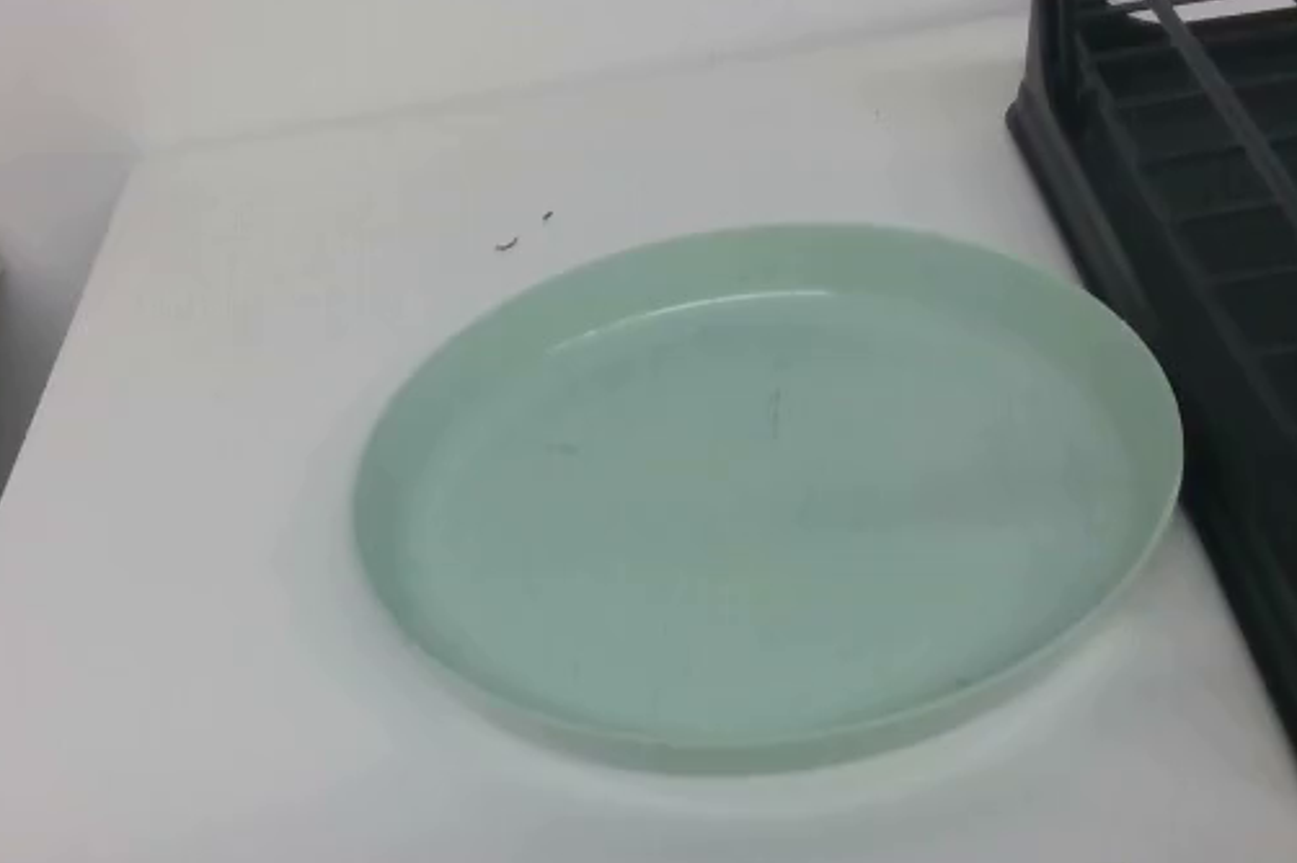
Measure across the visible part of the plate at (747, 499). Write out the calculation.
Physical size ≈ 20.6 cm
Edges: (355, 497), (1174, 497)
Size in the image = 1174 - 355 = 819 px
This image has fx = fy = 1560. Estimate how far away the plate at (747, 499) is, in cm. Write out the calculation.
Distance = focal length * physical size / size in the image = 1560 * 20.6 / 819 = 39.2 cm
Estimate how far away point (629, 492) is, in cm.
42.6
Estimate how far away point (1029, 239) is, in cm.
48.3
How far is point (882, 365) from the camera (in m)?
0.452
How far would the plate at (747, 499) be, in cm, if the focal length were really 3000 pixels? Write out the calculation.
Distance = focal length * physical size / size in the image = 3000 * 20.6 / 819 = 75.5 cm
